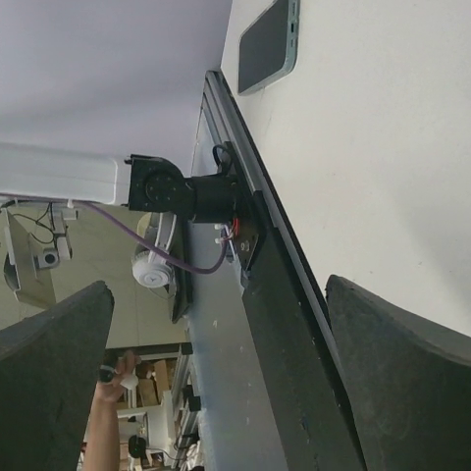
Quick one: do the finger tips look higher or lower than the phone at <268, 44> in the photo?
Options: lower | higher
lower
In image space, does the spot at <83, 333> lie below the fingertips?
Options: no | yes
yes
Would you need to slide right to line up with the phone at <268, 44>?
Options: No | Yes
Yes
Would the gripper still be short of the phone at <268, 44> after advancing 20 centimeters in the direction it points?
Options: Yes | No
Yes
